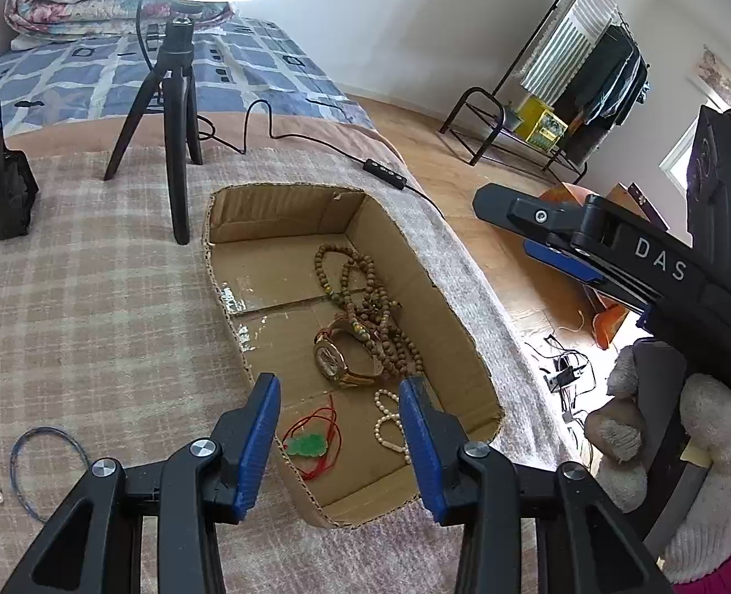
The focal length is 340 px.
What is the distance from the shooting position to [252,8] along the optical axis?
3.326ft

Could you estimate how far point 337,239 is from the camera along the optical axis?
361 mm

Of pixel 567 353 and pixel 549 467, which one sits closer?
pixel 549 467

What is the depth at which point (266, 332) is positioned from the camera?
10.40 inches

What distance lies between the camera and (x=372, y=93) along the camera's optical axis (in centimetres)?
168.2

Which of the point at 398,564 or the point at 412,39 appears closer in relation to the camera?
the point at 398,564

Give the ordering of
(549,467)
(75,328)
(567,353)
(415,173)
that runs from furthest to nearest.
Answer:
(415,173), (567,353), (549,467), (75,328)

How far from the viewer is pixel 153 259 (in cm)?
25.7

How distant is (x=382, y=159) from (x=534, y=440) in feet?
1.578

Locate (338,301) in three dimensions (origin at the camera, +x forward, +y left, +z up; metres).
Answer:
(0.308, 0.024, -0.004)

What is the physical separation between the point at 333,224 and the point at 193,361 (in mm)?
201

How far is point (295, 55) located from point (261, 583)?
1.149 m

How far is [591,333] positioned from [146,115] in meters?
1.669

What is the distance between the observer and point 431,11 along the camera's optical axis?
4.284 feet

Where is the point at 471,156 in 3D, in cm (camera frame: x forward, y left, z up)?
(179.8, -62.6, 81.0)

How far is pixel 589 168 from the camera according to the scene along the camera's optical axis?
7.579 feet

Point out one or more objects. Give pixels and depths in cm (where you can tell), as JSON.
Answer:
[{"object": "pinkish plaid blanket", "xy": [60, 335], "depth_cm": 18.0}, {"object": "shallow brown cardboard box", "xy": [458, 329], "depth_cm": 28.3}, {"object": "thin dark wire hoop", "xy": [46, 465]}]

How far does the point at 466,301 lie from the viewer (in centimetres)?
40.7
